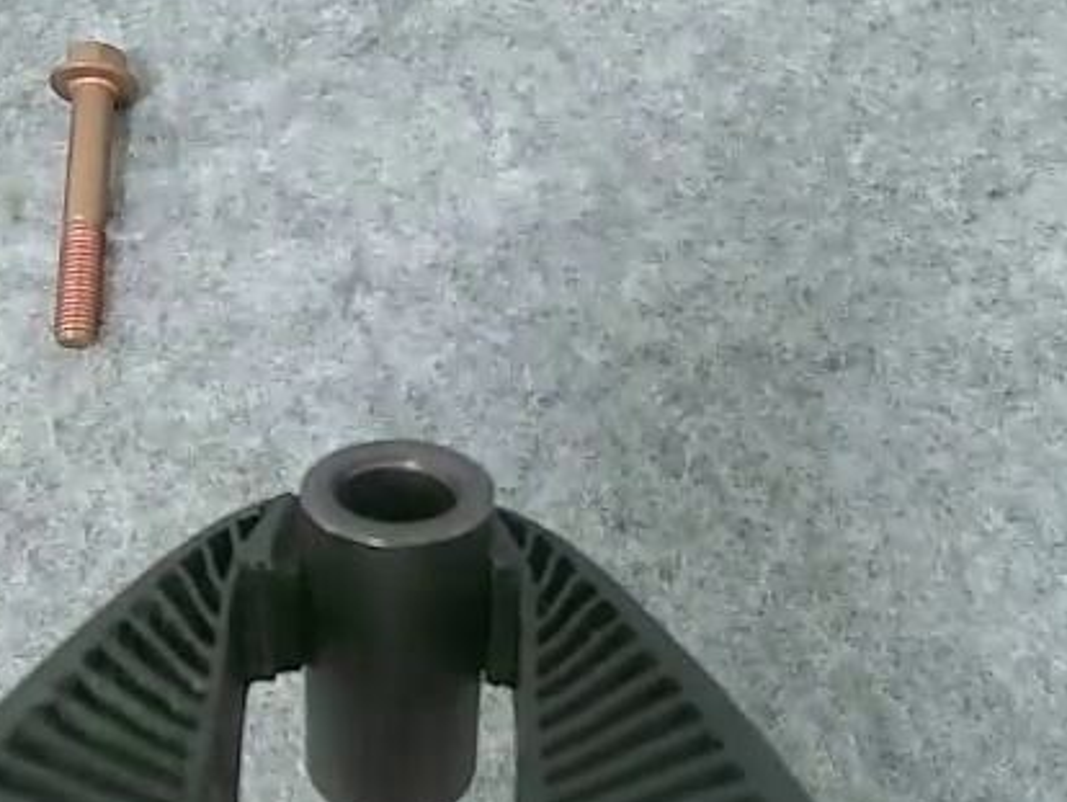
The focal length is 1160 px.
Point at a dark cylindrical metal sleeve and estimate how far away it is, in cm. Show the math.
Location: (416, 743)
Endpoints: (307, 631), (485, 631)
Span in pixels = 485 - 307 = 178 px
Physical span ≈ 1.9 cm
Distance = focal length * physical span / span in pixels = 1160 * 1.9 / 178 = 12.4 cm
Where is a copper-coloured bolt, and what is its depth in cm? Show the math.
Location: (94, 78)
Endpoints: (93, 42), (98, 325)
Span in pixels = sqrt((98 - 93)^2 + (325 - 42)^2) = 283 px
Physical span ≈ 7.0 cm
Distance = focal length * physical span / span in pixels = 1160 * 7.0 / 283 = 28.7 cm
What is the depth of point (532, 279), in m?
0.26
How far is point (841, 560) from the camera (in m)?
0.23
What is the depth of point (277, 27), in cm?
30.0
